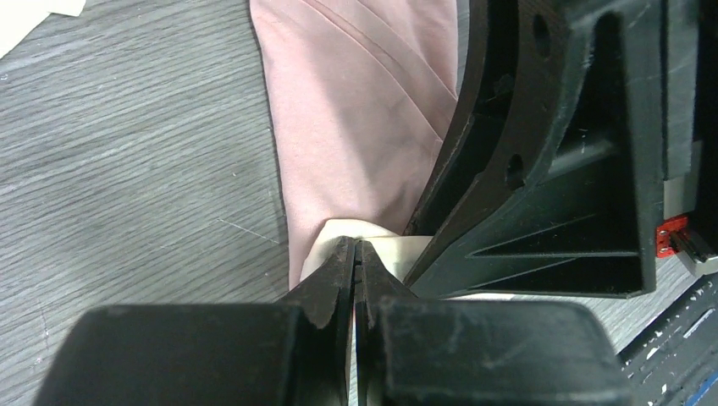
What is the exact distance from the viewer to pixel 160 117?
0.454 feet

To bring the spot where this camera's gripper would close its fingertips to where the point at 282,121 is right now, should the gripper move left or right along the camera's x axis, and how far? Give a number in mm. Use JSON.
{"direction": "left", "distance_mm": 29}

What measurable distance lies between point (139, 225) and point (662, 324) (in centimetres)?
32.0

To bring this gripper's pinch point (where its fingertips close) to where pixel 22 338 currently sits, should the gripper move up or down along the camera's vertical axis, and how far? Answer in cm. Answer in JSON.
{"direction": "down", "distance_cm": 2.8}

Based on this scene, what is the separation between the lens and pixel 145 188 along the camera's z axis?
137mm

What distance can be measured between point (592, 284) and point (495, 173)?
0.191 feet

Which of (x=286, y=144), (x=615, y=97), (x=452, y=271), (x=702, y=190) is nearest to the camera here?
(x=615, y=97)

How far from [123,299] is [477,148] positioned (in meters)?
0.139

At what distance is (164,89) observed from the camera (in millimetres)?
139

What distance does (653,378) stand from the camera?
24.2 centimetres

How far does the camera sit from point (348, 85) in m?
0.158

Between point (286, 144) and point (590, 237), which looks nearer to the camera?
point (590, 237)

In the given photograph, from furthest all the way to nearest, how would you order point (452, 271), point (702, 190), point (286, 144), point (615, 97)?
point (286, 144)
point (452, 271)
point (702, 190)
point (615, 97)

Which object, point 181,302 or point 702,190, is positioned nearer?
point 702,190

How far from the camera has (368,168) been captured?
0.525 ft

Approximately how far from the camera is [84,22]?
0.130m

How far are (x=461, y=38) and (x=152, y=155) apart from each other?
15.2 centimetres

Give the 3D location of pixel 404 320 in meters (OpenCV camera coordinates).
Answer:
(0.004, 0.011, 0.033)

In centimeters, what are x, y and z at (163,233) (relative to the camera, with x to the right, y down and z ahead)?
(-7.4, 1.1, 13.9)

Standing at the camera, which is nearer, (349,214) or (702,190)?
(702,190)

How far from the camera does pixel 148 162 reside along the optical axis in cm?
13.7

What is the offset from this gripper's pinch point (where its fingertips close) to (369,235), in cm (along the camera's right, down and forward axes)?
(0.7, -0.5, 0.4)

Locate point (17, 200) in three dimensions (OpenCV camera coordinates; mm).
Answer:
(-116, -2, 123)

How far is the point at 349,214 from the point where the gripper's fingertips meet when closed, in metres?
0.016

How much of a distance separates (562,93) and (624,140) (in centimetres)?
2.2

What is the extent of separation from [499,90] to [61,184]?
0.150 m

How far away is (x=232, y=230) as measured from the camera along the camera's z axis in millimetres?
148
